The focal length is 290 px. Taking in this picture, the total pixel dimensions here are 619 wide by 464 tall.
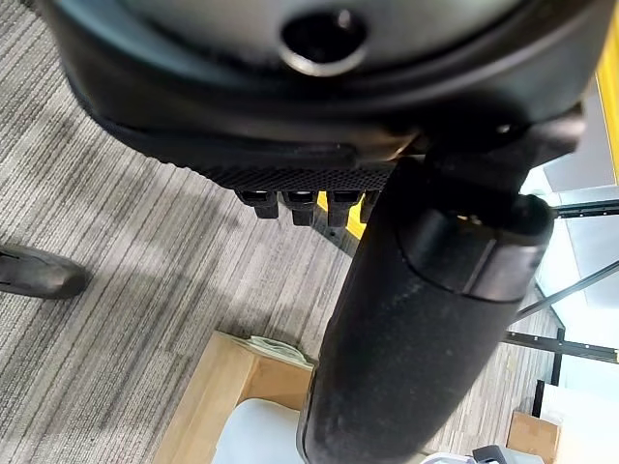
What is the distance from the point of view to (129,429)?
1.637ft

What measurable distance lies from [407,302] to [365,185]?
4.7cm

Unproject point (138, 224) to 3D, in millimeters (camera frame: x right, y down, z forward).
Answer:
(-319, -35, 505)

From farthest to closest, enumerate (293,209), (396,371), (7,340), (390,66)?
1. (7,340)
2. (293,209)
3. (396,371)
4. (390,66)

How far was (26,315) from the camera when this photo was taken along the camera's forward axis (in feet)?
1.400

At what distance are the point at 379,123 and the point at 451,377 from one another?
0.198ft

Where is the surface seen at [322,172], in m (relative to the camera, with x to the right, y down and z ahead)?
(0.000, -0.022, 0.088)

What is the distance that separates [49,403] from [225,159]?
607 mm

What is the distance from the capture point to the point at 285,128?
52 millimetres

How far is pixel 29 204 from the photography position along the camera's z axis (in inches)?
16.79

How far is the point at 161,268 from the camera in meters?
0.524

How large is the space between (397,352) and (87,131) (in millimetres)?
600

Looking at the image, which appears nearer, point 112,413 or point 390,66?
point 390,66

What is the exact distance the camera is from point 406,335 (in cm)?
6.8

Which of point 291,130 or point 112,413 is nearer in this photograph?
point 291,130

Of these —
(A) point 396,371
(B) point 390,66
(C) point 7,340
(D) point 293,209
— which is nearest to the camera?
(B) point 390,66

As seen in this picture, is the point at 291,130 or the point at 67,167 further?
the point at 67,167

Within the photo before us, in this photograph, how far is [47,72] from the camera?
0.440 meters

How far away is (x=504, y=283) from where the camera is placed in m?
0.060

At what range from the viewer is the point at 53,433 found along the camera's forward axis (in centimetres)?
44.2

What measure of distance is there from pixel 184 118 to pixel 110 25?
0.049 feet

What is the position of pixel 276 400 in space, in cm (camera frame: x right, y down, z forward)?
(-7.5, 24.5, 46.4)

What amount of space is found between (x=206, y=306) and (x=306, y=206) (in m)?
0.484
